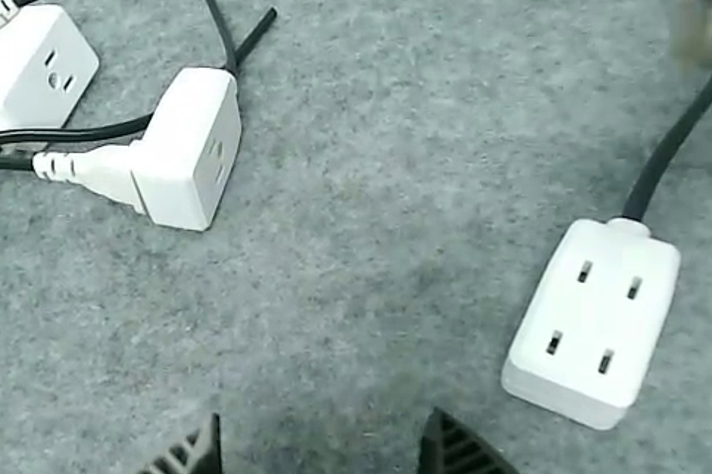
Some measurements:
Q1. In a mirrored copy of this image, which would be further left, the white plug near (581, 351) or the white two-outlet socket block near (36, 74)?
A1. The white plug.

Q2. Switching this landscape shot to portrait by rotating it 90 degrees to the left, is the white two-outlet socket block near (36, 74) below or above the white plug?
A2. Below.

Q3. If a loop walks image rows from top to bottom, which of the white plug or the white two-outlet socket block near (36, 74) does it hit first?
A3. The white two-outlet socket block.

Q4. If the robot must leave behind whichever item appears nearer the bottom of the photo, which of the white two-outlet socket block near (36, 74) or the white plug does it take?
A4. The white two-outlet socket block.

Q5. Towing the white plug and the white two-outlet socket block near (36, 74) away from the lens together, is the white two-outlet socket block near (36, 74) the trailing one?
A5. No.

